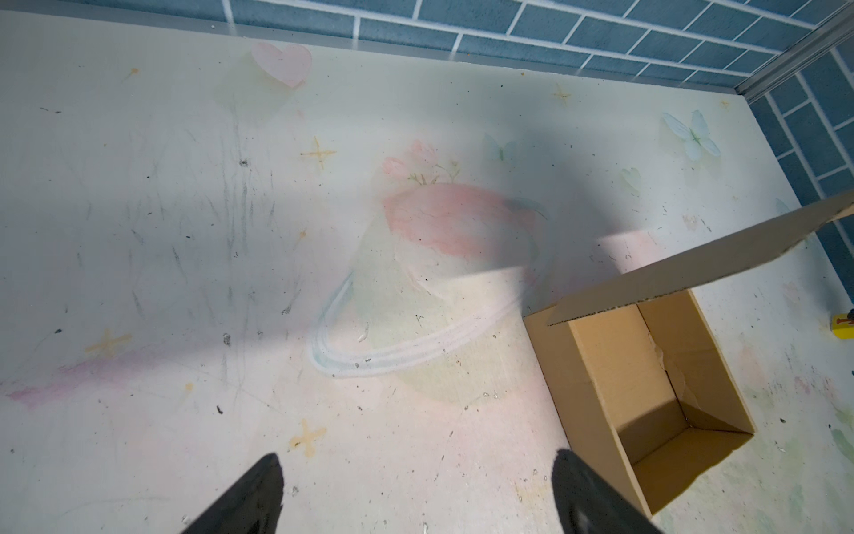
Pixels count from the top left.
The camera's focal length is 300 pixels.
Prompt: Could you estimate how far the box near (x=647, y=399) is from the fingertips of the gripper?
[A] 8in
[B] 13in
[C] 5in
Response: B

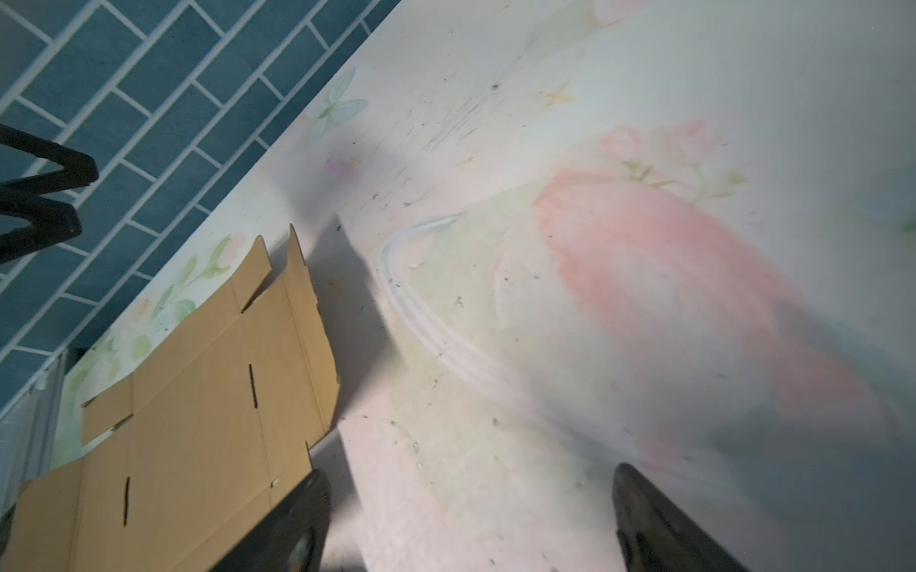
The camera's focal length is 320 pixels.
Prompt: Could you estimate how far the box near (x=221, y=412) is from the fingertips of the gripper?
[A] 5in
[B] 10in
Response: B

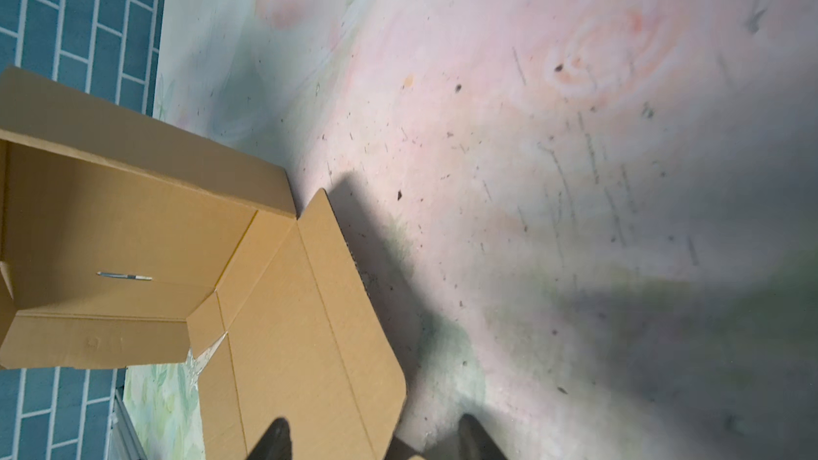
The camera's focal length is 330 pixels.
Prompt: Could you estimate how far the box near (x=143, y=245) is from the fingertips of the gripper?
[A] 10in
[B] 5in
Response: A

